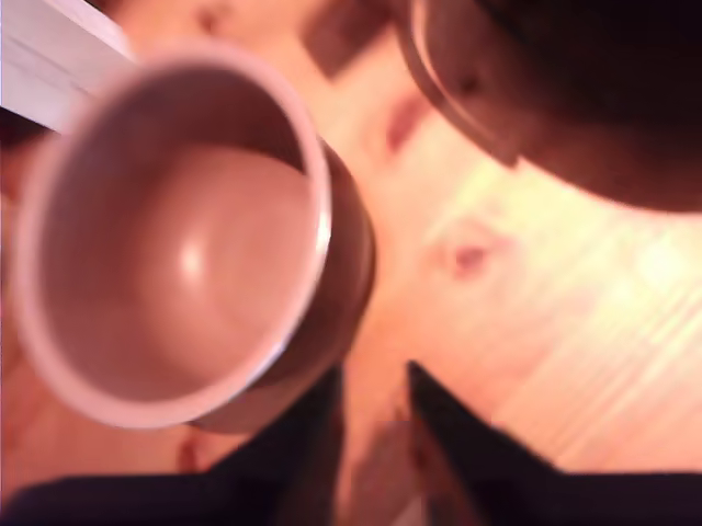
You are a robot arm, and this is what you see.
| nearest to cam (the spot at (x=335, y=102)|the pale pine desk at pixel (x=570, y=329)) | the pale pine desk at pixel (x=570, y=329) |
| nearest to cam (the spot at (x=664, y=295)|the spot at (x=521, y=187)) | the spot at (x=664, y=295) |
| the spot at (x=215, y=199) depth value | 32 cm |
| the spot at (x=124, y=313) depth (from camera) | 29 cm |
